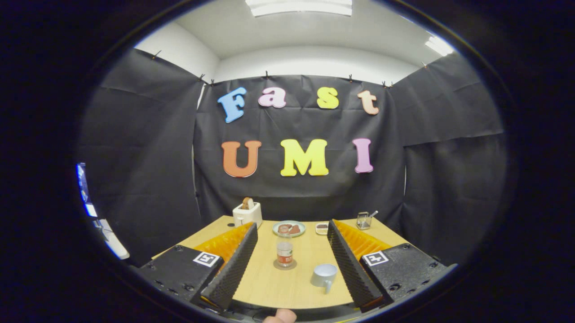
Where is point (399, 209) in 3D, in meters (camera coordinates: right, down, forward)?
(0.996, 0.447, 1.039)

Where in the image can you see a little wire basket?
(364,220)

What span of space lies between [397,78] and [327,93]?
3.734 ft

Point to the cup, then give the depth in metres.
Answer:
(324, 275), 0.321 metres

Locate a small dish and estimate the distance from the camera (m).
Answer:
(321, 229), 0.808 m

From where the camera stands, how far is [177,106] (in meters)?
0.814

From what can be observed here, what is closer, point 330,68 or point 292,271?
point 292,271

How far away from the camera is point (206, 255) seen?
0.215 feet

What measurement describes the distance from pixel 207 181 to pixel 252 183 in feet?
1.276

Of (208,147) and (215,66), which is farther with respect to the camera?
(215,66)

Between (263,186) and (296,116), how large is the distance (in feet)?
2.172

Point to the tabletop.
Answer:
[269,287]

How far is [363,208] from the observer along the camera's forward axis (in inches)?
41.61

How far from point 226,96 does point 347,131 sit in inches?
44.32

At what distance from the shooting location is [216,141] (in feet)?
3.530

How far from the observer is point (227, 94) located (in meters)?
1.109

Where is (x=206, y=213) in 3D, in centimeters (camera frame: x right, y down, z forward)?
(-72.5, 45.0, 104.3)

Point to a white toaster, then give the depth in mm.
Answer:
(246, 213), 742 mm

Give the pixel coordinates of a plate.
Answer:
(289, 229)

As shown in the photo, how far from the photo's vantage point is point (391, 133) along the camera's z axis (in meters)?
1.077

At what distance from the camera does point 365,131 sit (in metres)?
1.085

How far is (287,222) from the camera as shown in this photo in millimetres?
901

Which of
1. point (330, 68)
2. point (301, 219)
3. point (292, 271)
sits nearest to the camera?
point (292, 271)
